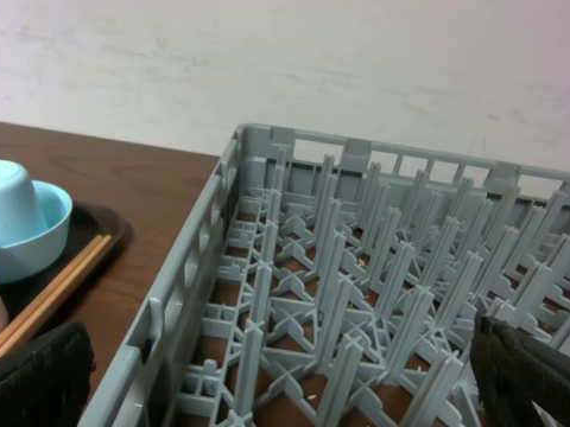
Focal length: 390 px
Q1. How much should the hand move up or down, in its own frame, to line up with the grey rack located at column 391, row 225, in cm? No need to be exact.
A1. You'd move 9 cm down.

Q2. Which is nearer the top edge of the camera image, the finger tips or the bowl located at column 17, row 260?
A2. The bowl located at column 17, row 260 is closer to the top edge than the finger tips.

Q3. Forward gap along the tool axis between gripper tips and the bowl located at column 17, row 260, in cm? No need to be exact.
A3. Still 20 cm.

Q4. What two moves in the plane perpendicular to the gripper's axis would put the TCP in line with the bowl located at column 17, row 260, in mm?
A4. Move 213 mm to the left and 97 mm down.

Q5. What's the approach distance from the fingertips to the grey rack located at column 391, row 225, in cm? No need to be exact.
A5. 25 cm from the fingertips.

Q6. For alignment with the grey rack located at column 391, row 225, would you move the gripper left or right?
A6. Right, as far as I can tell.

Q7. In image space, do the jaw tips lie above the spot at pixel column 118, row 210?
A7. No.

